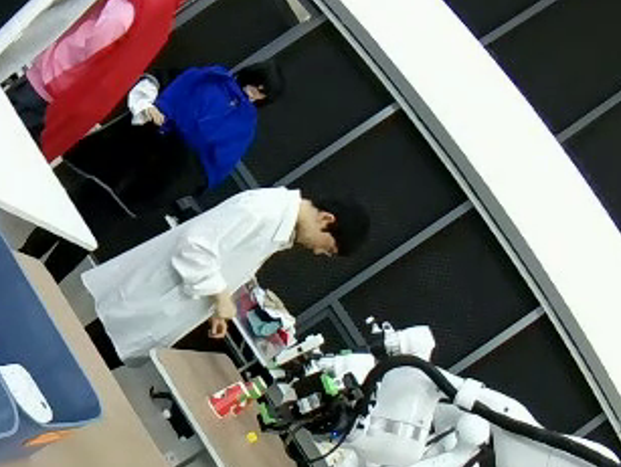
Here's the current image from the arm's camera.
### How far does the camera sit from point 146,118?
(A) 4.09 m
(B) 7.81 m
A

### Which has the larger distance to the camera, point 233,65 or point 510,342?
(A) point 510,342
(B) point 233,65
B

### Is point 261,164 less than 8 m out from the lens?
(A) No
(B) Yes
B

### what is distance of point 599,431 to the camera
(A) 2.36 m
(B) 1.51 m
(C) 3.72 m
C

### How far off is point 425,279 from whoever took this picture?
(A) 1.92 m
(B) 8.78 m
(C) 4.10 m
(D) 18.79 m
C

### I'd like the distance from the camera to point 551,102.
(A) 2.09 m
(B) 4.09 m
B

